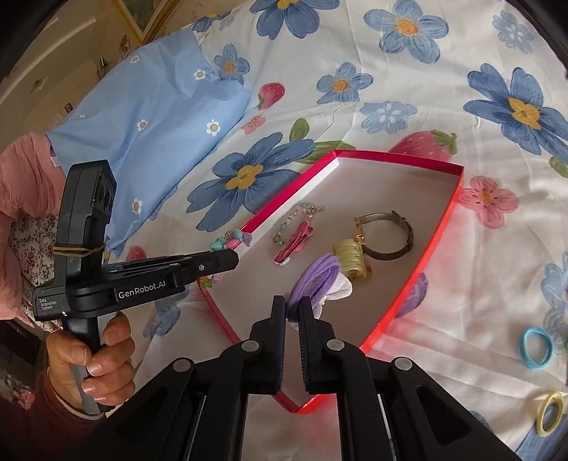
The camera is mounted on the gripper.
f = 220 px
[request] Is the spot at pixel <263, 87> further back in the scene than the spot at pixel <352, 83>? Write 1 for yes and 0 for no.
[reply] 1
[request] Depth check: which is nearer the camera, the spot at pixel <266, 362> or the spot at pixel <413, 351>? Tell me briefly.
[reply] The spot at pixel <266, 362>, I think.
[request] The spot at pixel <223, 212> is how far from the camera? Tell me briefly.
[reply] Looks like 38 centimeters.
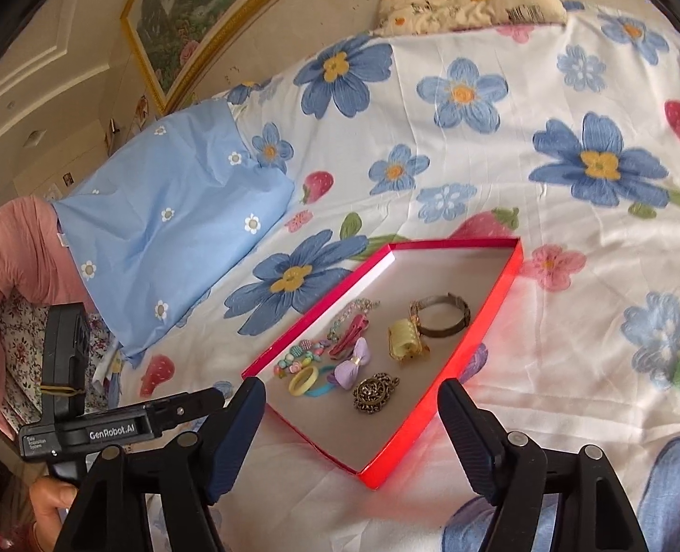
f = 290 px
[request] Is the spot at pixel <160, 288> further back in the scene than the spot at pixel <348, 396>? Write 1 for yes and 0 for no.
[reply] 1
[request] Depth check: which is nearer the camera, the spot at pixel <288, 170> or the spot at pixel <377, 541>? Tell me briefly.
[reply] The spot at pixel <377, 541>, I think.
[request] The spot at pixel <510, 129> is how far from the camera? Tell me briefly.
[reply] Looks like 43 centimeters.
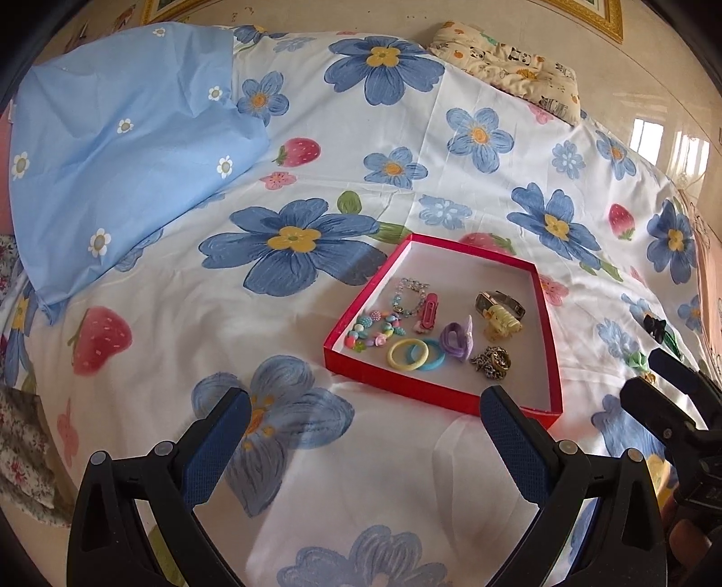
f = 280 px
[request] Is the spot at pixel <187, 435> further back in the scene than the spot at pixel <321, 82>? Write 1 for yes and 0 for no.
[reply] 0
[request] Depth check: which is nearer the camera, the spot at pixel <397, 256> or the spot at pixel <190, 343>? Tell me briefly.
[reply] The spot at pixel <190, 343>, I think.
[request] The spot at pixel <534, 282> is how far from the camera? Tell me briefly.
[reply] Looks like 35 centimeters.
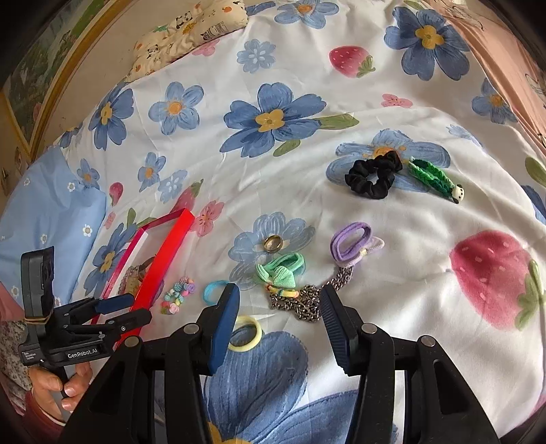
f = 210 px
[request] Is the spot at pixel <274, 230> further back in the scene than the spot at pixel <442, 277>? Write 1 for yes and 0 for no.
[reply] 1
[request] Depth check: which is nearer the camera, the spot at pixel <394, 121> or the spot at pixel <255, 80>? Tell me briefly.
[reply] The spot at pixel <394, 121>, I think.
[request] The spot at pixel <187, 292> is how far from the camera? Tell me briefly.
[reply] Looks like 25 centimeters.
